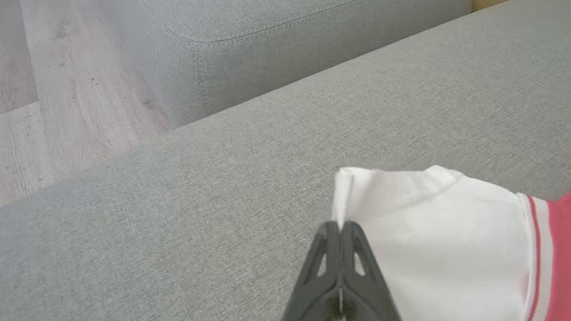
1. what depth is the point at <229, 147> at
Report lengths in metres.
0.282
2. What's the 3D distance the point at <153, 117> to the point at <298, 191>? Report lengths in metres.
0.759
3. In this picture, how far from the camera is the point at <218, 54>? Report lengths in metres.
0.475
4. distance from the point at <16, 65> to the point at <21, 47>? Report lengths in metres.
0.105
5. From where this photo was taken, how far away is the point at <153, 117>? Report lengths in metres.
0.906
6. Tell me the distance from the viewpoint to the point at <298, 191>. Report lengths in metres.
0.233
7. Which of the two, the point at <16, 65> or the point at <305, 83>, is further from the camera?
point at <16, 65>
